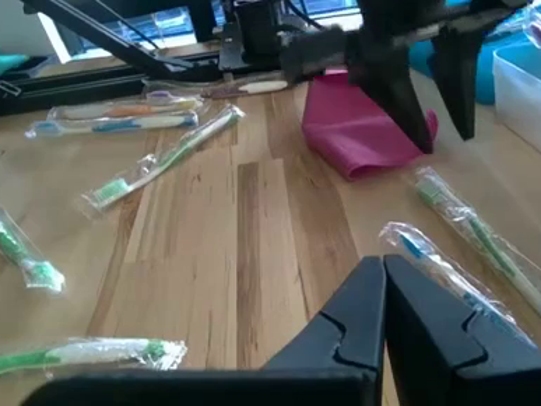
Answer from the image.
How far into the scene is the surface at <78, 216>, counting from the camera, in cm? 42.5 centimetres or so.
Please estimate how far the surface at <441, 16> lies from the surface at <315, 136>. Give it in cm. Roughly 17.0 centimetres in a straight line.
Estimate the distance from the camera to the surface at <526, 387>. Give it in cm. Maybe 3.8 centimetres.
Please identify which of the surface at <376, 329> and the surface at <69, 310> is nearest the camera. Going with the surface at <376, 329>.
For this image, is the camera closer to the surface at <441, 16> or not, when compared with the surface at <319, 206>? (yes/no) Yes.
